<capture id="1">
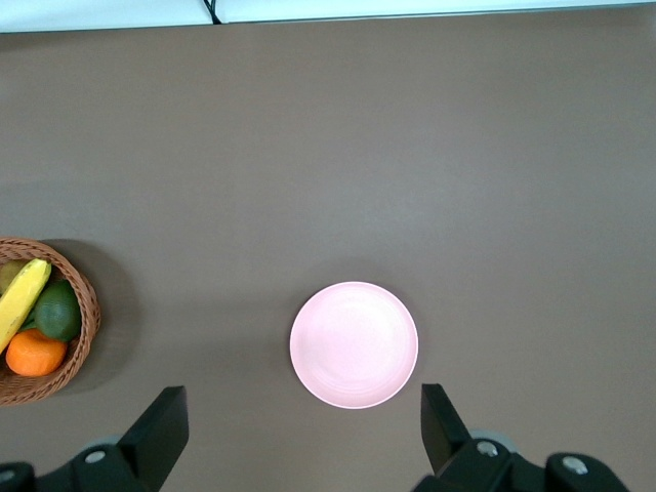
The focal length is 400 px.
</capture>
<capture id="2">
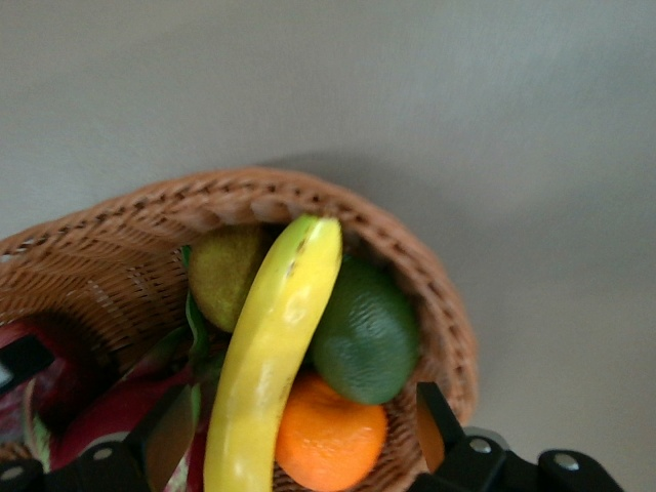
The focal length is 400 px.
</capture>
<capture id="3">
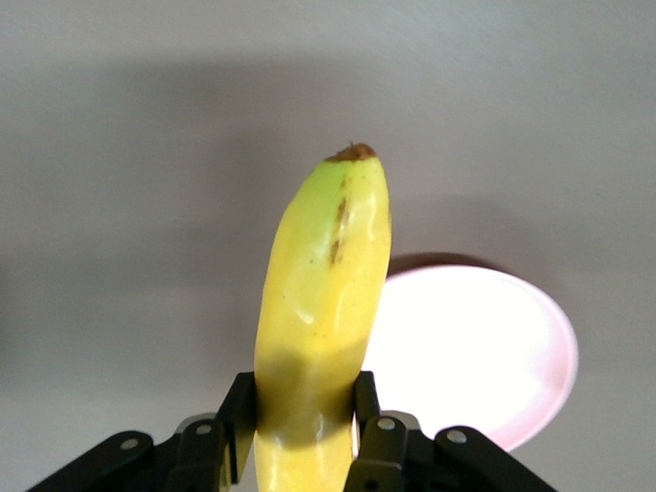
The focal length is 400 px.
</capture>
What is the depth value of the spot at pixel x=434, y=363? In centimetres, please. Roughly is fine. 31 cm
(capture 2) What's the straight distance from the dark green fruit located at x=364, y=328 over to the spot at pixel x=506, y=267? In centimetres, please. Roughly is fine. 12 cm
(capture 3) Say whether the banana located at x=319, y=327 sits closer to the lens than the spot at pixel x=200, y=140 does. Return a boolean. true
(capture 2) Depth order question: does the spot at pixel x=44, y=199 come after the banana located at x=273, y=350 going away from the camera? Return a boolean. true
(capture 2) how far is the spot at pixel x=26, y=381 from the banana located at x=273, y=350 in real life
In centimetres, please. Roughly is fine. 16 cm
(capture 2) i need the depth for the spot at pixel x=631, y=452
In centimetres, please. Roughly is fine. 30 cm
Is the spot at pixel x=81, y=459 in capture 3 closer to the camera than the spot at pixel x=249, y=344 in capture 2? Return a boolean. true
